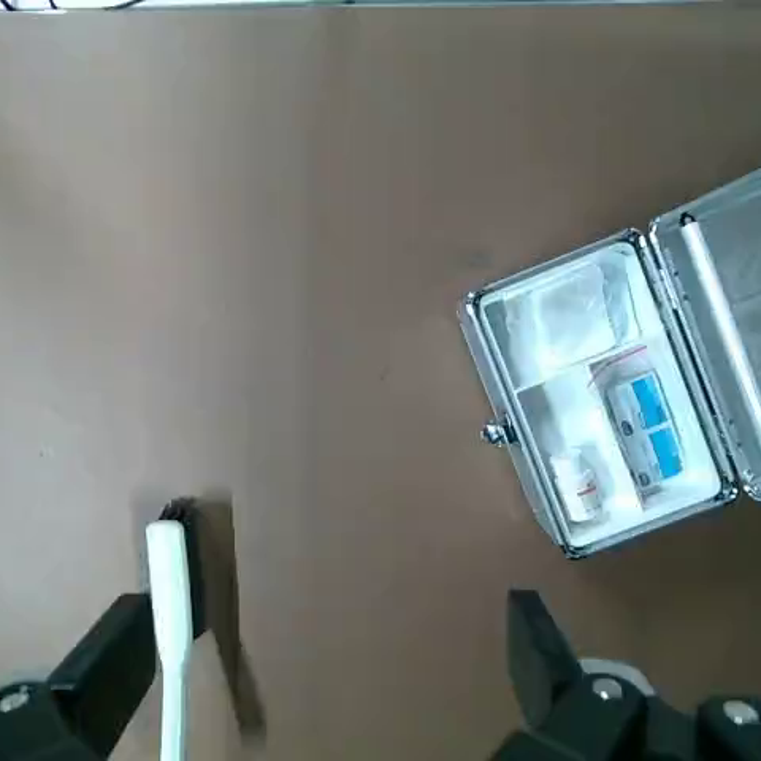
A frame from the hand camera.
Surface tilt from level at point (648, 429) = 1 degree
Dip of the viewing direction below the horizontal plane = 87 degrees
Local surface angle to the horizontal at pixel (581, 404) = 5 degrees
